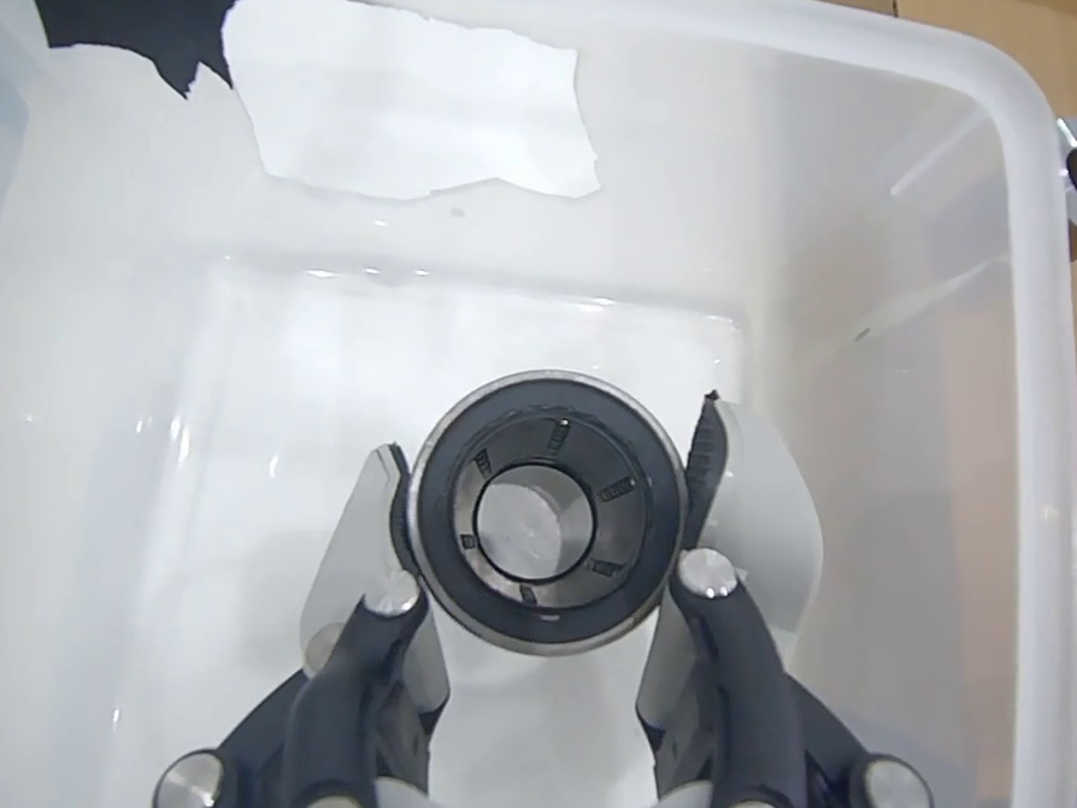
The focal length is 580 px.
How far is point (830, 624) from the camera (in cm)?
13.2
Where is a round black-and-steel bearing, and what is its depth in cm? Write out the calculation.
Location: (451, 511)
Edge pixels: (540, 654), (552, 371)
Apparent span = √((552 − 540)² + (654 − 371)²) = 283 px
True span ≈ 5.2 cm
Depth = focal length × true span ÷ apparent span = 580 × 5.2 ÷ 283 = 10.7 cm
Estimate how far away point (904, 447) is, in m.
0.113
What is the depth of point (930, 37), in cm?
9.4
